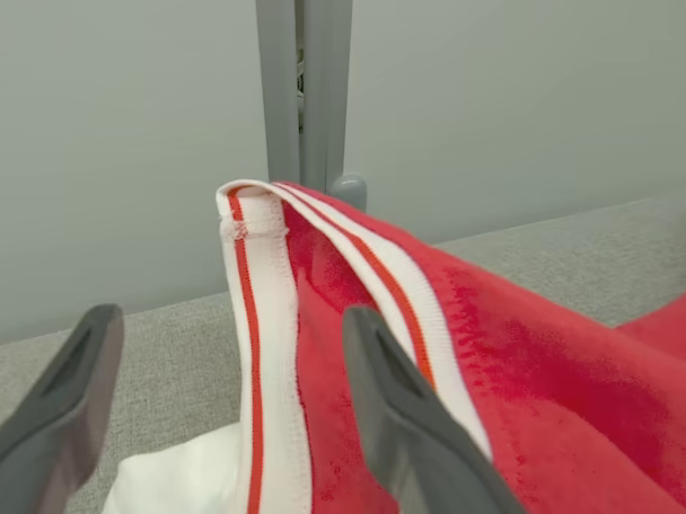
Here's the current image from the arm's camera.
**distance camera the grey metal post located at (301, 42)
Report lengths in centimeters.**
about 46.5 centimeters

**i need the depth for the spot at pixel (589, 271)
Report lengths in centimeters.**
about 28.5 centimeters

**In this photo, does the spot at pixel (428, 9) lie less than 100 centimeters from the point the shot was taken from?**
yes

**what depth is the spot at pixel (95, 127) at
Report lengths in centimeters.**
about 42.9 centimeters

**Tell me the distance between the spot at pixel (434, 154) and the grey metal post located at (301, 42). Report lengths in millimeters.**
about 186 millimeters

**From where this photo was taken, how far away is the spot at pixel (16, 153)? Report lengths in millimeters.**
about 413 millimeters

